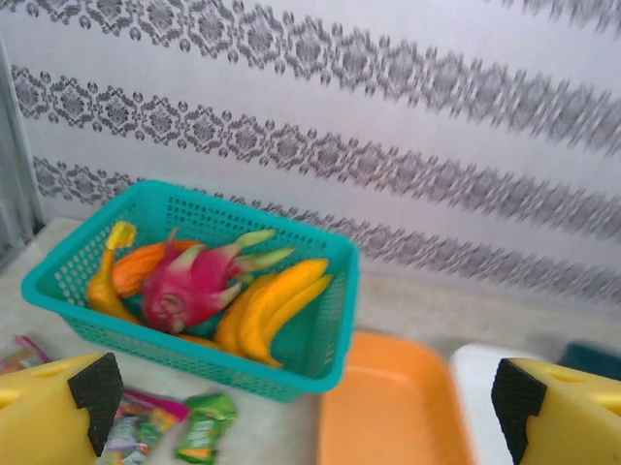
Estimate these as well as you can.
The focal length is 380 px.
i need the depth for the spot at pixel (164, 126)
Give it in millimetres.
536
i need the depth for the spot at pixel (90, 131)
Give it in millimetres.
543
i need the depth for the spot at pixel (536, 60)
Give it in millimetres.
470
